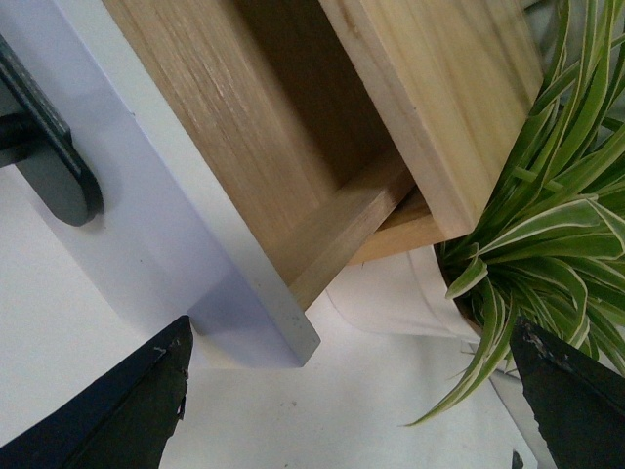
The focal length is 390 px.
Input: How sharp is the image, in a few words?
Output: Slightly soft, but mostly clear
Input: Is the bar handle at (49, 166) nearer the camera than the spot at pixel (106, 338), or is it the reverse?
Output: the bar handle at (49, 166)
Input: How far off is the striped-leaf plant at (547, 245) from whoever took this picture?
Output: 238 millimeters
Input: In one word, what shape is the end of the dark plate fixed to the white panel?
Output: Rounded
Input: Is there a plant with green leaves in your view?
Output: Yes, there is a plant with green leaves on the right.
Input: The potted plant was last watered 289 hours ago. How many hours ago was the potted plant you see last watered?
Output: The potted plant was last watered 289 hours ago.
